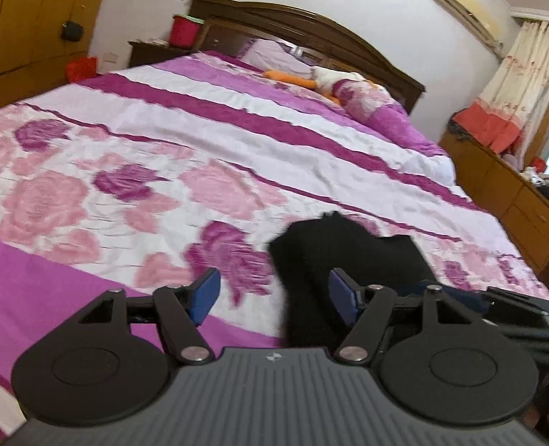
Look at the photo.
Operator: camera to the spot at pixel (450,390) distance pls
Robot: about 4.1 centimetres
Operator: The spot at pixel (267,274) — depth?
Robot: about 27.5 centimetres
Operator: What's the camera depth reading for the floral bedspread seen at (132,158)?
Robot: about 34.4 centimetres
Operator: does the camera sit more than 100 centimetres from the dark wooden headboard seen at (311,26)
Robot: yes
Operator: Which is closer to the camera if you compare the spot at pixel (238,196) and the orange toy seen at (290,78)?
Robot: the spot at pixel (238,196)
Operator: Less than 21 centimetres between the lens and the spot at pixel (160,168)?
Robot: no
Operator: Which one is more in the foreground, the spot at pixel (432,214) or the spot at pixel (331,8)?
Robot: the spot at pixel (432,214)
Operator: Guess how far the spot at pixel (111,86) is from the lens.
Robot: about 57.5 centimetres
